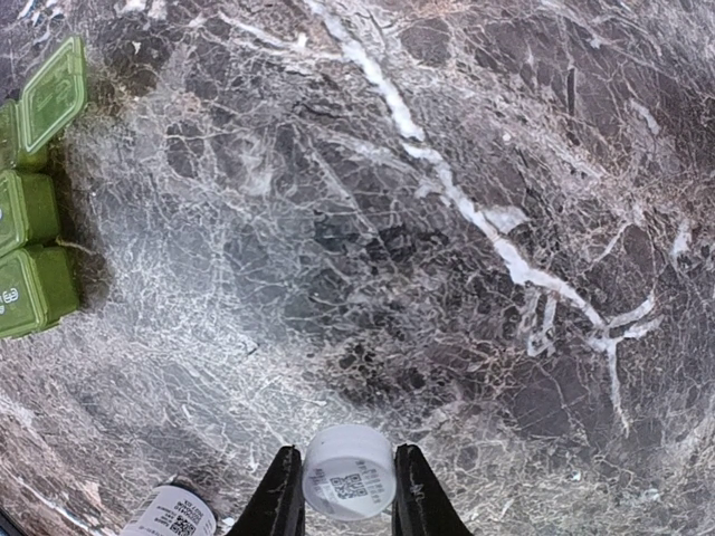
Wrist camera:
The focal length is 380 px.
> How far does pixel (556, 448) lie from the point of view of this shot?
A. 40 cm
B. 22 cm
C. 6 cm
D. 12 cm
D. 12 cm
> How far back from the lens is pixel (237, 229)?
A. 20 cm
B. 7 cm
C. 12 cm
C. 12 cm
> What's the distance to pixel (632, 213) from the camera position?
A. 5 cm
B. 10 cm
B. 10 cm
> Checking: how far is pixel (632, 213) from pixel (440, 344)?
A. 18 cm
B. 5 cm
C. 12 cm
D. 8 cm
D. 8 cm
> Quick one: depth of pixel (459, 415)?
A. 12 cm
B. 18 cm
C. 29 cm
A. 12 cm
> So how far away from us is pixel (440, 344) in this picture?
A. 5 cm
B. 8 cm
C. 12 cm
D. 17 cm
C. 12 cm
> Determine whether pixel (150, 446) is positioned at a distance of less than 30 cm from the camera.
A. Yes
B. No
A. Yes
